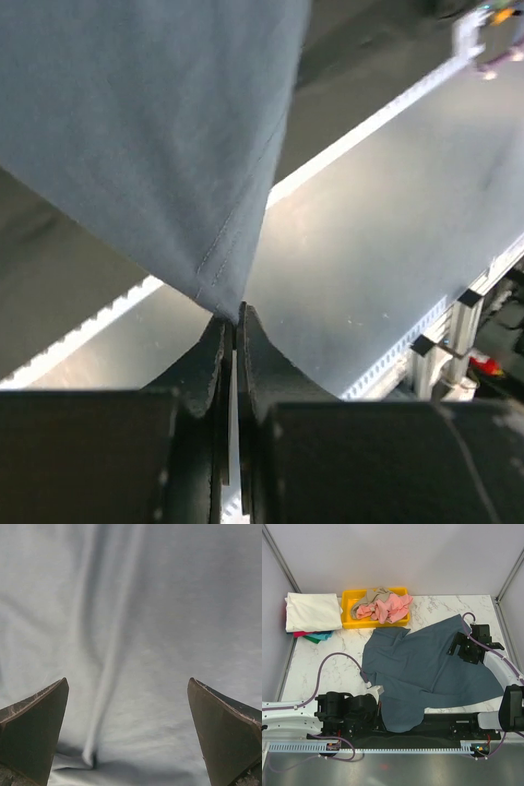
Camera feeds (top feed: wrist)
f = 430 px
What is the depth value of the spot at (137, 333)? about 10.9 inches
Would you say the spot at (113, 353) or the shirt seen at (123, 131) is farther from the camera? the spot at (113, 353)
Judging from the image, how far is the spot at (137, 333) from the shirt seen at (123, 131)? about 5.2 inches
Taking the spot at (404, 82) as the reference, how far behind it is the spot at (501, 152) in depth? about 7.3 inches
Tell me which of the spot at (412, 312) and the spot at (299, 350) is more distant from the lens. the spot at (412, 312)
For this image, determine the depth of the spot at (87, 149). about 8.0 inches
